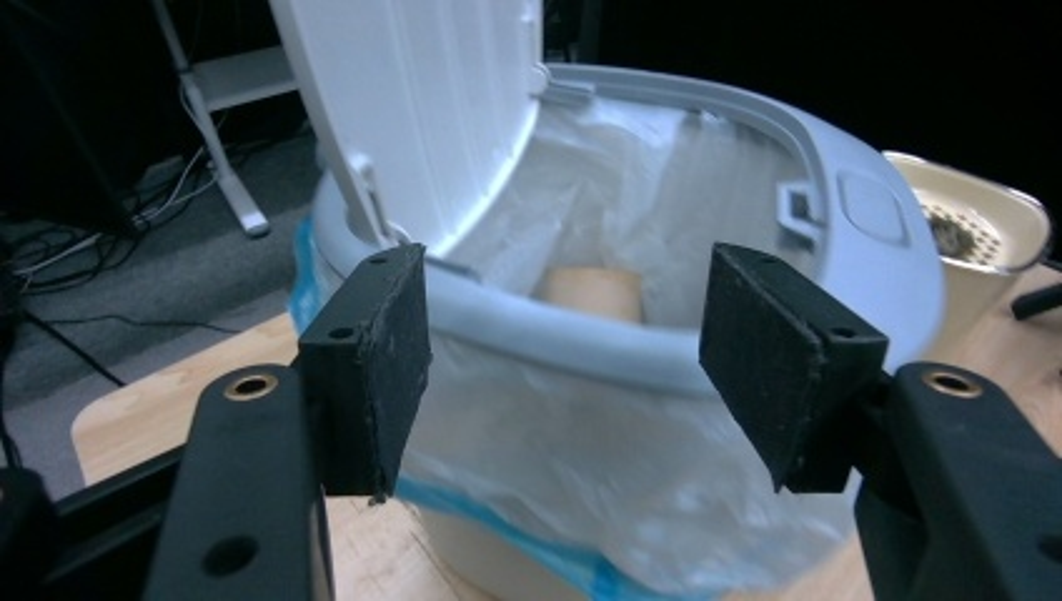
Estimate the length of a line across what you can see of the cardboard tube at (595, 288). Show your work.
Physical span ≈ 5.4 cm
Opposite edges: (540, 278), (638, 297)
Apparent span = √((638 − 540)² + (297 − 278)²) = 100 px
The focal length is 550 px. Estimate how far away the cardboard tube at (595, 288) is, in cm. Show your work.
Distance = focal length × physical span ÷ apparent span = 550 × 5.4 ÷ 100 = 29.7 cm
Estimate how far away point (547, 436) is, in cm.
15.8
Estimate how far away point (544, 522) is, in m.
0.181
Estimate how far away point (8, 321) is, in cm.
134.0
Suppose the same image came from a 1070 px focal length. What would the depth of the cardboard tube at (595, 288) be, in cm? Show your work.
Distance = focal length × physical span ÷ apparent span = 1070 × 5.4 ÷ 100 = 57.8 cm
